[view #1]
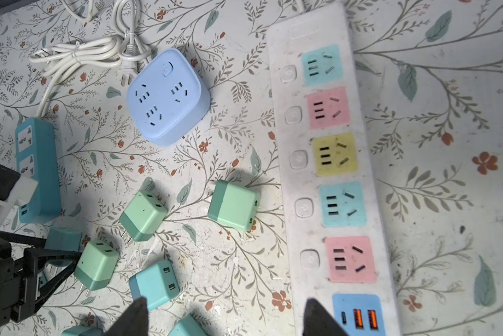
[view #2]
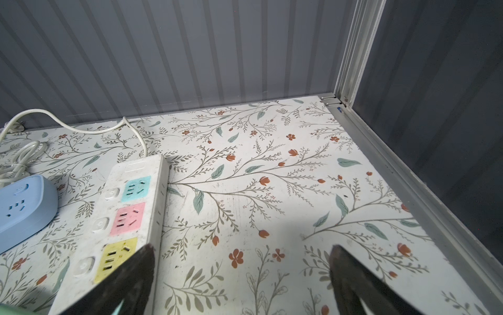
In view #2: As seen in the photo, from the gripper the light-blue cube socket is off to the left.
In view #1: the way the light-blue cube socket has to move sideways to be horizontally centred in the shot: right.
